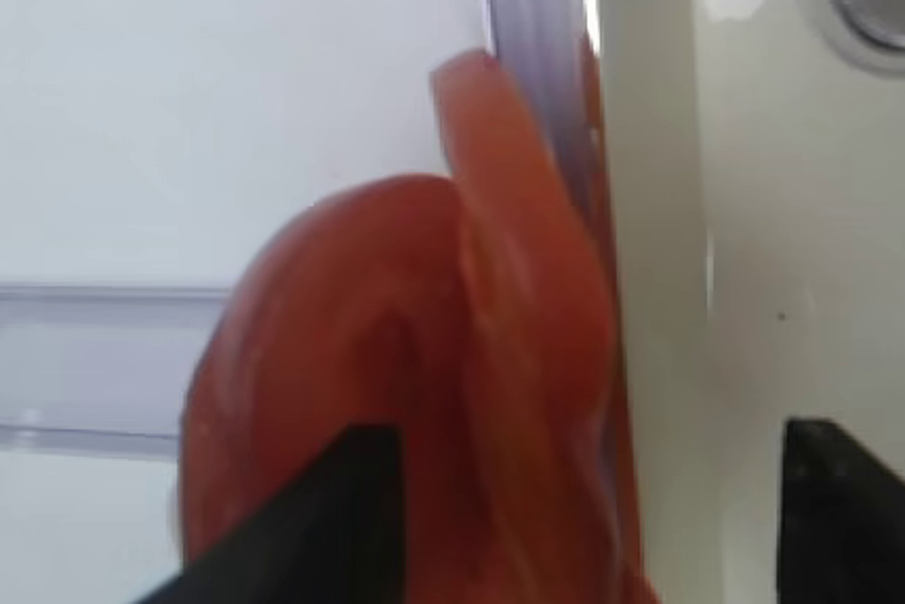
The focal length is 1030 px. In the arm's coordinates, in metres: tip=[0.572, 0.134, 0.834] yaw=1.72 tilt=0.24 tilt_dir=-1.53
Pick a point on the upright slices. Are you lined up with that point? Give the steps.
Upright slices: pixel (468, 499)
Going straight down, the gripper lands at: (594, 497)
Error right in the image ≈ -0.021 m
Error up in the image ≈ -0.013 m
Image right, in the arm's axes = (cos(yaw), sin(yaw)) = (cos(1.72), sin(1.72)) = (-0.149, 0.989)
Image up, in the arm's axes = (-sin(yaw), cos(yaw)) = (-0.989, -0.149)
Move = error right × image right + error up × image up = -0.021 × (-0.149, 0.989) + (-0.013) × (-0.989, -0.149) = (0.016, -0.019) m
Goal = tip + move = (0.572, 0.134) + (0.016, -0.019) = (0.588, 0.115) m
Distance to move = √(0.016² + (-0.019)²) = 0.025 m
Lined up (within 0.02 m)? 0.025 ≥ 0.02, so no
